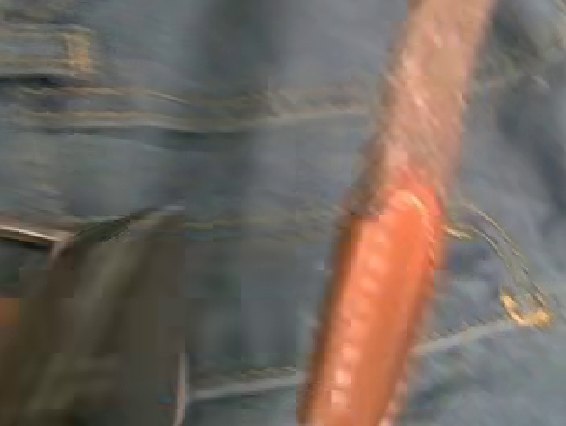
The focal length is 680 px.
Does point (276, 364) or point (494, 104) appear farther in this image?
point (494, 104)

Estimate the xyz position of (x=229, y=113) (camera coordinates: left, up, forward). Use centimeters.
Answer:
(1.5, 2.8, 19.1)

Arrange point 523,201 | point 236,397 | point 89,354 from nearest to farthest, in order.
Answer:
point 89,354 → point 236,397 → point 523,201

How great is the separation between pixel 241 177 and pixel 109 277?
112 mm

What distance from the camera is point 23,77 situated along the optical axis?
0.17m

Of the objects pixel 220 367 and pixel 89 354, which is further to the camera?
pixel 220 367

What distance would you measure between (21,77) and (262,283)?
78 mm

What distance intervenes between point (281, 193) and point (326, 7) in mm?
69

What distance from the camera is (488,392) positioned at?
0.18 metres

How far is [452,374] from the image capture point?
18.1 cm

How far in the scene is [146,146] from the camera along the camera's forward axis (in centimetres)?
17.9

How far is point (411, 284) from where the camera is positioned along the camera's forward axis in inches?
3.17

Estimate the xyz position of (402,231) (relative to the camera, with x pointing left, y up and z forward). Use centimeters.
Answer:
(-1.4, -0.2, 8.1)

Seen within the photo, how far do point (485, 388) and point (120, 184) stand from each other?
0.11 m

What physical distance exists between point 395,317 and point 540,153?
0.18m

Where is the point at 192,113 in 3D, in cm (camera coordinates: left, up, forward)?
(2.4, 2.7, 18.7)

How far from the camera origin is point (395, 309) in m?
0.08

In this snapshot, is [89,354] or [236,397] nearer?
[89,354]

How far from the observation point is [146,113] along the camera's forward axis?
0.595 feet

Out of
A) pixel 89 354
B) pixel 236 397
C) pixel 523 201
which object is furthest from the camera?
pixel 523 201

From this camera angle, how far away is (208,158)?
18.4cm

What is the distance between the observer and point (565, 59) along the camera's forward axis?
250 millimetres

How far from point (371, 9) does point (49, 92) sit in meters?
0.11
